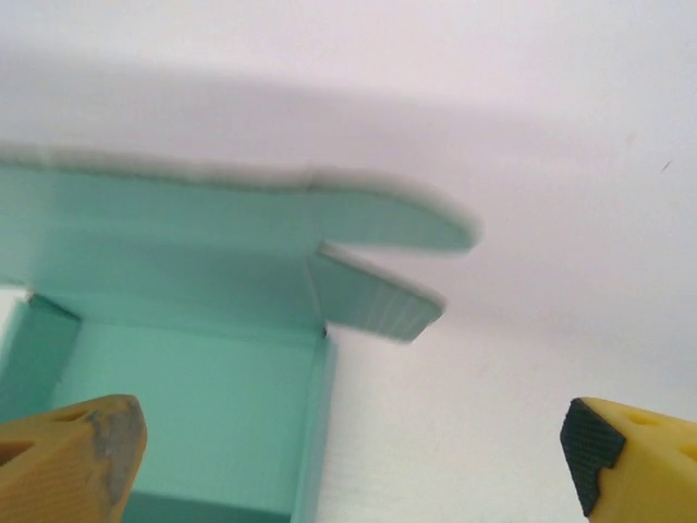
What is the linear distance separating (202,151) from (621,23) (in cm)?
30.0

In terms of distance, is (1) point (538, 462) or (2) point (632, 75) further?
(2) point (632, 75)

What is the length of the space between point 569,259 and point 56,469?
253 millimetres

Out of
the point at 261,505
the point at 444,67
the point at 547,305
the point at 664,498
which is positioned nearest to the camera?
the point at 664,498

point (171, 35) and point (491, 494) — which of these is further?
point (171, 35)

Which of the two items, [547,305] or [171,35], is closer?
[547,305]

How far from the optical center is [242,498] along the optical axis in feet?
0.685

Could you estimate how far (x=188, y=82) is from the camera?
275 mm

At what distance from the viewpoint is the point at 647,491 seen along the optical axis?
0.228ft

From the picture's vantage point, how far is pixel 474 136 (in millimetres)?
268

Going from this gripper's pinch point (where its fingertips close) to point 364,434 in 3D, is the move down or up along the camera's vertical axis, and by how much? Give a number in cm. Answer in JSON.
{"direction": "down", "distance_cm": 5.4}

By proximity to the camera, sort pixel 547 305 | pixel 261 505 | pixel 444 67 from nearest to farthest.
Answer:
1. pixel 261 505
2. pixel 547 305
3. pixel 444 67

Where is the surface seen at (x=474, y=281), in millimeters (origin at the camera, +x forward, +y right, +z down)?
(242, 70, 12)

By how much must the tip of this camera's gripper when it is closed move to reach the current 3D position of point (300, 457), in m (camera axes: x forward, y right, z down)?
(0.122, -0.027, 0.064)

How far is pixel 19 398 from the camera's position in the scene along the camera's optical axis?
0.207m

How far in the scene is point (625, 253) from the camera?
0.817 feet

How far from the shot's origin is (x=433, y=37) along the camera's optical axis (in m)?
0.288

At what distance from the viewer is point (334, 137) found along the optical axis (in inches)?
10.46

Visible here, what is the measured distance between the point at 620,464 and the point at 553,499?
0.553 feet

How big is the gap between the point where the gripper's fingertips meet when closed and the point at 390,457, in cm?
14.0

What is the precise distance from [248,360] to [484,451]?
132 millimetres

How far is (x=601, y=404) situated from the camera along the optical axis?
85mm

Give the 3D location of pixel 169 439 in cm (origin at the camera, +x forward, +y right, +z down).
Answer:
(21.6, -9.3, 9.1)

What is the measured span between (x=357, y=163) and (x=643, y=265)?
0.587 feet

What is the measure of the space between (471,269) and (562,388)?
0.080m

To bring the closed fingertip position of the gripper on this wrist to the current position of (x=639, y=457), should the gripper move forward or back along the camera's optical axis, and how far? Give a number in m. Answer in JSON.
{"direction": "back", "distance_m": 0.023}

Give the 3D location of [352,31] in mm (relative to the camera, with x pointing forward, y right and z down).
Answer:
(288, 1, -157)
